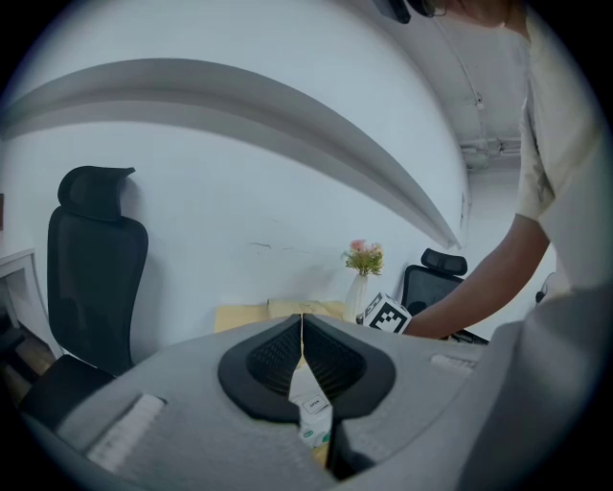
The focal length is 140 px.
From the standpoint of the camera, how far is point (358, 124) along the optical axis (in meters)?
0.429

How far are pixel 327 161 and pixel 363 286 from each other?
56.0cm

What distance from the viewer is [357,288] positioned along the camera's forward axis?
57.1 centimetres

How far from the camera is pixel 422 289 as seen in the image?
965mm

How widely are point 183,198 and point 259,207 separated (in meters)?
0.263

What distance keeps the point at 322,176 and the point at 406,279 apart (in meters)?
1.074

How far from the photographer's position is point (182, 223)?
0.393 meters

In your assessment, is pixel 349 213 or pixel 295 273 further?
pixel 349 213

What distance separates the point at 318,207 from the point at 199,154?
49.2cm

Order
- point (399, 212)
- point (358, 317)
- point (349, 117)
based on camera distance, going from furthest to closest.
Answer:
point (399, 212) → point (349, 117) → point (358, 317)

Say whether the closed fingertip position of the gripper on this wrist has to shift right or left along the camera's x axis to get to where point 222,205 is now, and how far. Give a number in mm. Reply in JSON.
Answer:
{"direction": "left", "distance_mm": 292}

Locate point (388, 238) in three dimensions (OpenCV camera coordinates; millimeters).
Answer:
(546, -40, 885)

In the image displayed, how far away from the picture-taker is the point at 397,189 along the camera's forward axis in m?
0.848

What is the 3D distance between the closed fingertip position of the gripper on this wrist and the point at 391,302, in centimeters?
18.6

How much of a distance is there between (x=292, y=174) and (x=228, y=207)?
27.1cm

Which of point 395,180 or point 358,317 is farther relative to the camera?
point 395,180

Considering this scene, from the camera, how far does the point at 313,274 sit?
661mm

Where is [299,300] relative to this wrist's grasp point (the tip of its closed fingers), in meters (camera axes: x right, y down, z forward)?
(-0.038, 0.190, 0.489)

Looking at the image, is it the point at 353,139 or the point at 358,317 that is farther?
the point at 353,139

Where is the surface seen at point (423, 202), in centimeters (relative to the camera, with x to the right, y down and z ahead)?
(89.6, -31.7, 90.2)

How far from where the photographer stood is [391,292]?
41.41 inches

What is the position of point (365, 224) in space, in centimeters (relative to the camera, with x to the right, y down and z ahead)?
(32.5, -10.7, 75.7)

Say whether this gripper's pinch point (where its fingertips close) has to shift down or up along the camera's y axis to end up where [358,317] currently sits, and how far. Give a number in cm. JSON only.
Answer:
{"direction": "down", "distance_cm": 10.5}

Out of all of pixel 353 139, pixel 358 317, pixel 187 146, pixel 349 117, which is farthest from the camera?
pixel 353 139

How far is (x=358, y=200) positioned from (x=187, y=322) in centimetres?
95.7

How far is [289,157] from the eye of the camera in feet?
1.671

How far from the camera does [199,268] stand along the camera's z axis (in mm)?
441
